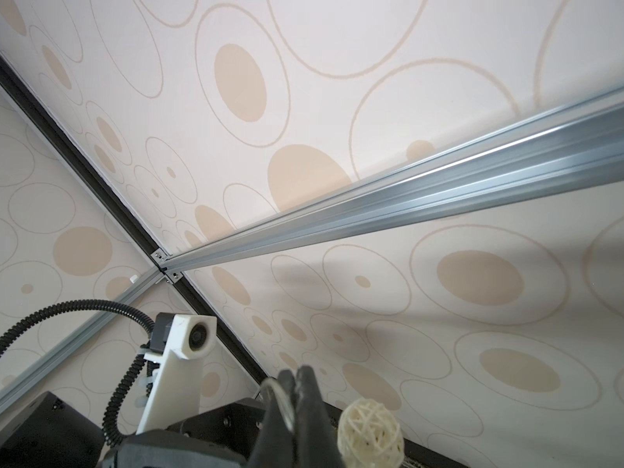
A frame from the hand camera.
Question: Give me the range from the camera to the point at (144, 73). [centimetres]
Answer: About 28.0 centimetres

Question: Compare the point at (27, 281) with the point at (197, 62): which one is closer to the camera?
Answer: The point at (197, 62)

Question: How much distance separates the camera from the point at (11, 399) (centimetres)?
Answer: About 44.3 centimetres

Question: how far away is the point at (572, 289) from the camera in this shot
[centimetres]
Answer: About 18.9 centimetres

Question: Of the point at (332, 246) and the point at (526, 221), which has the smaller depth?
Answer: The point at (526, 221)

